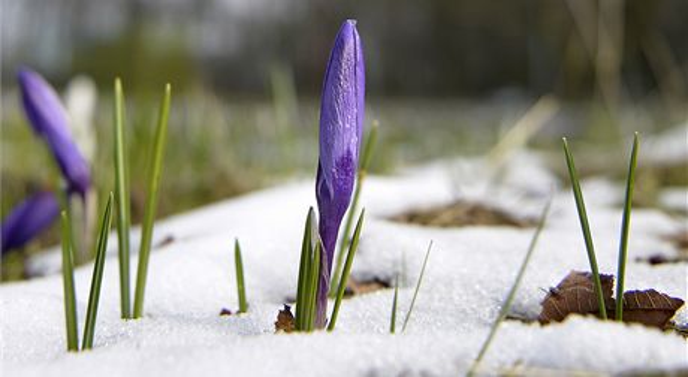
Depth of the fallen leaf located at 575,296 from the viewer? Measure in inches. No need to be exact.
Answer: 16 in
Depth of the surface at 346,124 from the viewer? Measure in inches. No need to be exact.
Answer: 15 in
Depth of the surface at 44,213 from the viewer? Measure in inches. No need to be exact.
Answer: 23 in
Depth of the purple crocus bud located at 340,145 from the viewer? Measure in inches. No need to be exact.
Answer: 15 in
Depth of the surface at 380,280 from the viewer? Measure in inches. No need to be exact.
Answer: 19 in
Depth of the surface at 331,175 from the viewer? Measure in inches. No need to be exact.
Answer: 15 in
